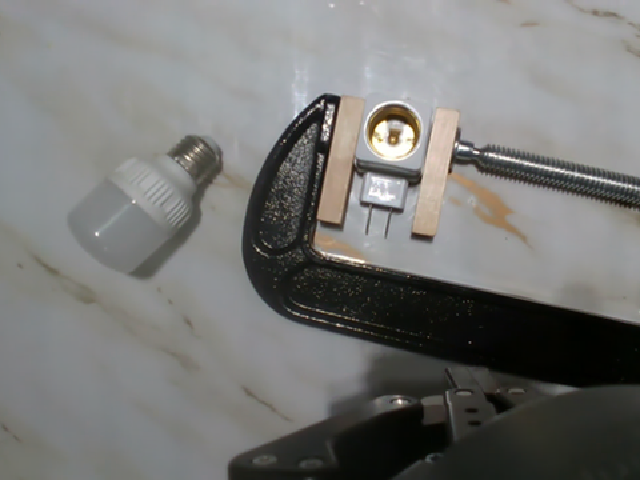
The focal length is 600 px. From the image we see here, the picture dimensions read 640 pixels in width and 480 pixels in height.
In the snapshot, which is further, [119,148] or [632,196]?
[119,148]

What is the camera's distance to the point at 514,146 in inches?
14.48

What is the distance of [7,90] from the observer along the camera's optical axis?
395mm

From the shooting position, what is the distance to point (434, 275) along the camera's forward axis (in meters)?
0.37

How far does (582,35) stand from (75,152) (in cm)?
32.4

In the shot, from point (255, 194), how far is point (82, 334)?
5.59 inches

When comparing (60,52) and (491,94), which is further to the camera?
(60,52)

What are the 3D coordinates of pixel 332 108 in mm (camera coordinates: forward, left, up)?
(355, -8, 77)

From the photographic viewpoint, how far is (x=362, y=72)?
14.82 inches

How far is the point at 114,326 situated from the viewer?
38.9cm

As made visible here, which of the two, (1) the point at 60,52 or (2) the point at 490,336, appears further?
(1) the point at 60,52

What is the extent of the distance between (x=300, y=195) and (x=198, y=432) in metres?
0.16

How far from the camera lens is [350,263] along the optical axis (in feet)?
1.19

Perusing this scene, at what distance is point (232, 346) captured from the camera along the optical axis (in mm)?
383

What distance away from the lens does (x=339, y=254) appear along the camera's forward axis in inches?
14.78

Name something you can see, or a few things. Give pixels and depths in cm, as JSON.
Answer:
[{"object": "black C-clamp", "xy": [464, 314], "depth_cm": 35.8}, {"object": "light bulb", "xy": [143, 200], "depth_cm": 33.9}, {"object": "grey socket", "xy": [394, 134], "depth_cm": 35.0}]

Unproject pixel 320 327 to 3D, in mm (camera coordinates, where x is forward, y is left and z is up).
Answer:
(367, 0, -53)

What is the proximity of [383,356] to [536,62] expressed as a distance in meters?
0.21
